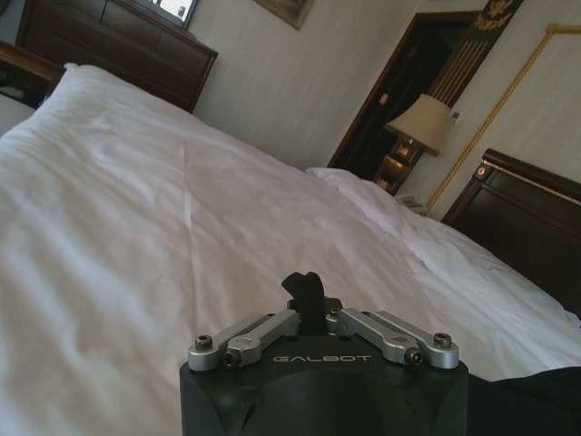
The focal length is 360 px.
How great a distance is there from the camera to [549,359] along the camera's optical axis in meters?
0.84

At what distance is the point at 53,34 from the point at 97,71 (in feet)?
4.91

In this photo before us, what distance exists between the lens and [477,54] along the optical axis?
8.494 ft

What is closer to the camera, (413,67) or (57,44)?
(57,44)

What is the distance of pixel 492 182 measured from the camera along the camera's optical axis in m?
2.16

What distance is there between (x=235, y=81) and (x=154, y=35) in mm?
882

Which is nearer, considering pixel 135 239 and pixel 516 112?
pixel 135 239

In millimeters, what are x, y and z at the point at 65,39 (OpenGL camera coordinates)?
(-1488, 1201, -2320)

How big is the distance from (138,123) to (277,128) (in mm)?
2723

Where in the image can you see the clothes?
(536, 400)

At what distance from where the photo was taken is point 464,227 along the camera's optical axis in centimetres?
222.5

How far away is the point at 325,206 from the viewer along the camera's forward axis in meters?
1.15

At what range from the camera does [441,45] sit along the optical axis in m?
3.41

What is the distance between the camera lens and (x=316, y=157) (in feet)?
12.61

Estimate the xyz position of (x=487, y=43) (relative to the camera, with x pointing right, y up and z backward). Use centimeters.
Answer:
(139.3, 128.7, -254.2)

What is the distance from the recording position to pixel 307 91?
3.48 meters

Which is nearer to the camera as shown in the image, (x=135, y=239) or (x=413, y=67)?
(x=135, y=239)

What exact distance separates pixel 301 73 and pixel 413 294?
2983 millimetres
